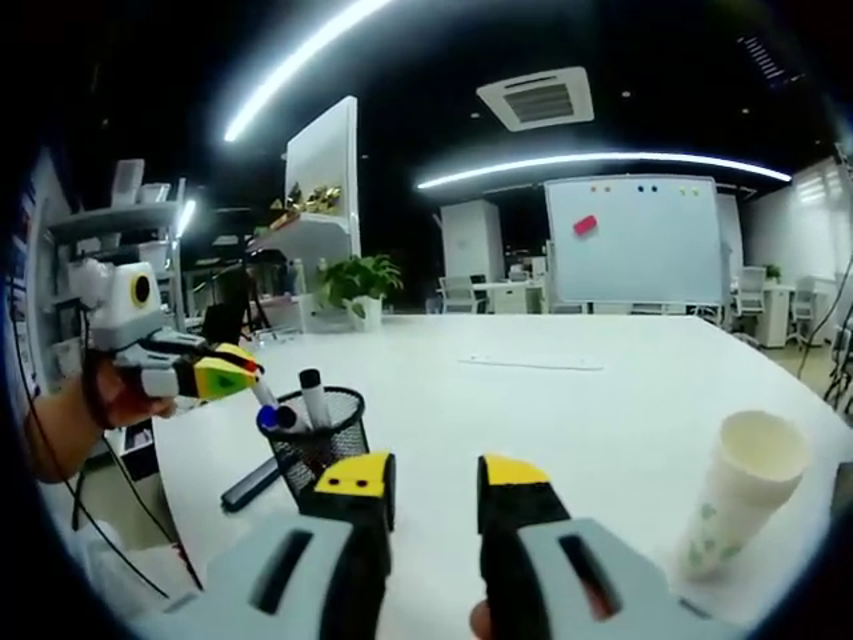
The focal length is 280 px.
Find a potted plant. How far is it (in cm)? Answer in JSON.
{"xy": [356, 283], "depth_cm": 101.0}
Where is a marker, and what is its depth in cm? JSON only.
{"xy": [309, 379], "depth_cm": 15.4}
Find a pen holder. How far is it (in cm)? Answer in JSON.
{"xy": [303, 454], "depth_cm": 15.3}
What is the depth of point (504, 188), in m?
5.262
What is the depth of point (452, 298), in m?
3.689
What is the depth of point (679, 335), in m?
0.566
